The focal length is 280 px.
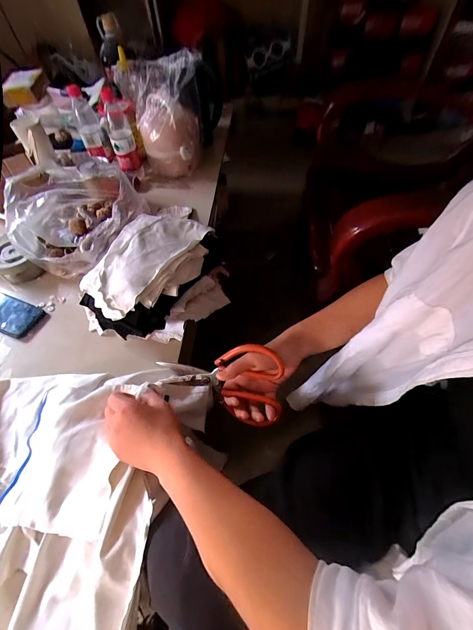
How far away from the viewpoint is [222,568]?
0.241 metres

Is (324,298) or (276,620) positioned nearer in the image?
(276,620)

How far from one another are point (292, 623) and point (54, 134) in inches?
49.42

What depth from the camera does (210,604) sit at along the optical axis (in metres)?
0.274

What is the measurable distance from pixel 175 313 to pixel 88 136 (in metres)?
0.626

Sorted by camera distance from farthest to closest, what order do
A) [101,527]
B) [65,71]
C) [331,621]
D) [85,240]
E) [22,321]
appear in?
[65,71] → [85,240] → [22,321] → [101,527] → [331,621]

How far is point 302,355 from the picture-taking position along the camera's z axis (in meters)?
0.420

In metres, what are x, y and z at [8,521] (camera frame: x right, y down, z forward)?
(-0.303, 0.274, 0.373)

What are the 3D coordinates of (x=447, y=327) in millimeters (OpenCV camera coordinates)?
(208, 12, 277)

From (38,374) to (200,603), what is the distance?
1.419ft

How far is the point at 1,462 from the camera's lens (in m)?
0.426

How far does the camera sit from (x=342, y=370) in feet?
1.406

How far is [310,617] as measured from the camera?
193 mm

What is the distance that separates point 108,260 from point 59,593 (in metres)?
0.474

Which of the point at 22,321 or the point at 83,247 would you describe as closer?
the point at 22,321

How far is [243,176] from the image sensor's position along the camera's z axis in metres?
1.336

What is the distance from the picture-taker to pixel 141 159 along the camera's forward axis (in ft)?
2.688

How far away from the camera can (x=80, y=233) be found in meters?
0.656

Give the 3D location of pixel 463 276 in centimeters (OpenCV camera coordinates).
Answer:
(19.5, -3.4, 24.1)

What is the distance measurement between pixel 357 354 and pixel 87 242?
594 millimetres

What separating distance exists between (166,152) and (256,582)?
840 millimetres

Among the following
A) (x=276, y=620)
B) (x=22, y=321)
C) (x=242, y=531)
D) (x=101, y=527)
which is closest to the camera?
(x=276, y=620)

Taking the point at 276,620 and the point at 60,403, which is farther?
the point at 60,403
